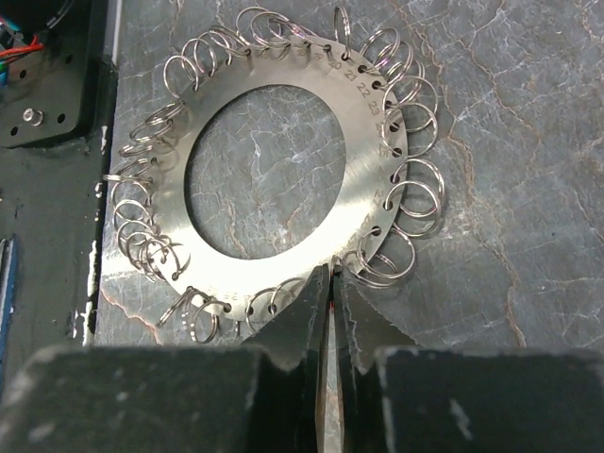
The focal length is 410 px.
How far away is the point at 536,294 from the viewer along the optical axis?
0.138 meters

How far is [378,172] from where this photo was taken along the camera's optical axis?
6.78 inches

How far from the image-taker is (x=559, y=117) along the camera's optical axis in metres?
0.147

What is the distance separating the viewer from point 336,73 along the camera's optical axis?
191mm

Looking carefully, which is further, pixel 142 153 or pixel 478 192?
pixel 142 153

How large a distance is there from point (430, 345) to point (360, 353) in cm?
8.8

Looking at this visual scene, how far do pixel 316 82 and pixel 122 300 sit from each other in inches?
5.77

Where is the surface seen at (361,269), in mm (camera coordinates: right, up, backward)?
(25, -18, -166)

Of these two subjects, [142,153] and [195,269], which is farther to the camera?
[142,153]

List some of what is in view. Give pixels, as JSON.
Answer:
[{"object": "ring", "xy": [367, 160]}]

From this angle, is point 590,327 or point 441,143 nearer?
point 590,327

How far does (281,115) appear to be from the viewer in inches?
7.84

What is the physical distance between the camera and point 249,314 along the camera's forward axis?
0.597ft

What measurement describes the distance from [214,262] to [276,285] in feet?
0.115

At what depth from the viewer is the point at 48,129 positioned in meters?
0.253

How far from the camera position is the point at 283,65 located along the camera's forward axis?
8.05 inches

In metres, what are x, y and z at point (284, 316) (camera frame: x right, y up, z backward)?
(-0.004, -0.021, -0.098)

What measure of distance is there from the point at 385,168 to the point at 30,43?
24.3cm
